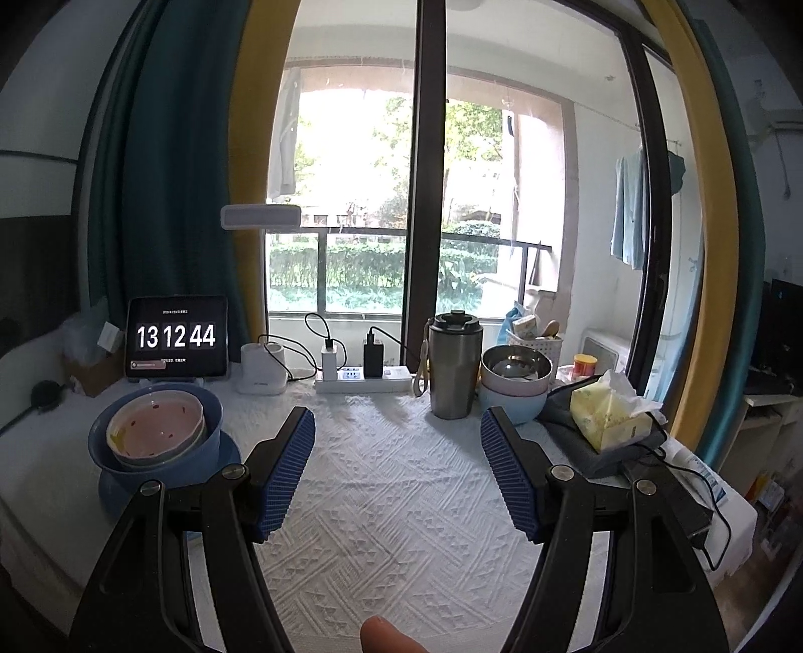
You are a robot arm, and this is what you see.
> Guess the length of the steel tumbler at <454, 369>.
18.0 centimetres
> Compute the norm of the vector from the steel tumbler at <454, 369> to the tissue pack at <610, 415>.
24.9 centimetres
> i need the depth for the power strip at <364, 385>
57.7 centimetres
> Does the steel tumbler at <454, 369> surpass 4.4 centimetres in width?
yes
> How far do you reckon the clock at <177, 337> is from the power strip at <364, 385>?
40.9 centimetres
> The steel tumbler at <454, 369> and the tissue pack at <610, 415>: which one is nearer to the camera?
the tissue pack
